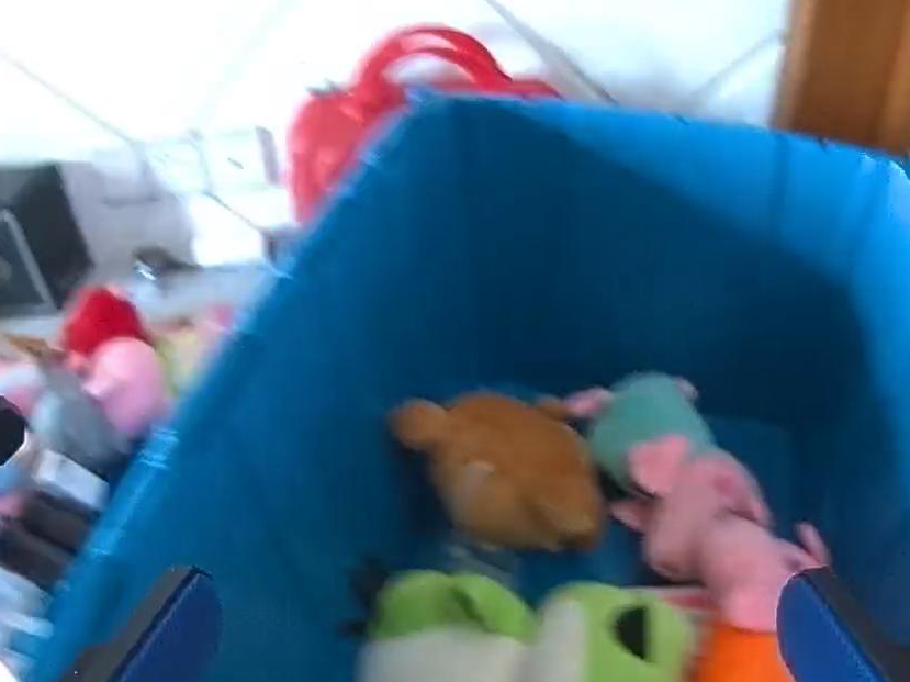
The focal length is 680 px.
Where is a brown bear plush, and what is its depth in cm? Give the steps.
Position in the image: (504, 471)
Endpoints: (489, 393), (507, 549)
Apparent size = sqrt((507 - 489)^2 + (549 - 393)^2) = 157 px
Real size: about 10.2 cm
Depth = focal length * real size / apparent size = 680 * 10.2 / 157 = 44.2 cm
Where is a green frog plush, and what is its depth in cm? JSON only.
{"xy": [515, 680], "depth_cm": 34.1}
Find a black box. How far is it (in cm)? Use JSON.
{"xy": [10, 241], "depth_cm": 57.4}
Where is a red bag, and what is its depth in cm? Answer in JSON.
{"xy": [327, 143], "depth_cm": 58.3}
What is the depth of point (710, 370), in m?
0.555
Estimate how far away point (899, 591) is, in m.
0.340
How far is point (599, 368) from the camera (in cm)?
57.6
